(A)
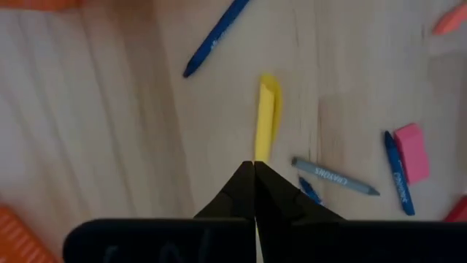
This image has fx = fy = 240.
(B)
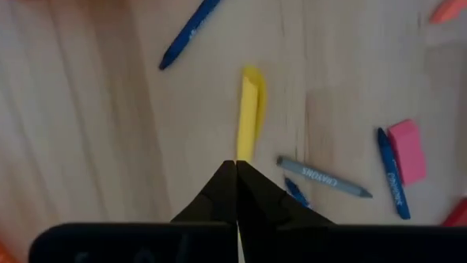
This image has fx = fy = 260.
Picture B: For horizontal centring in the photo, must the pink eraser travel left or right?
left
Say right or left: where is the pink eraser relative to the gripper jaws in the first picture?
right
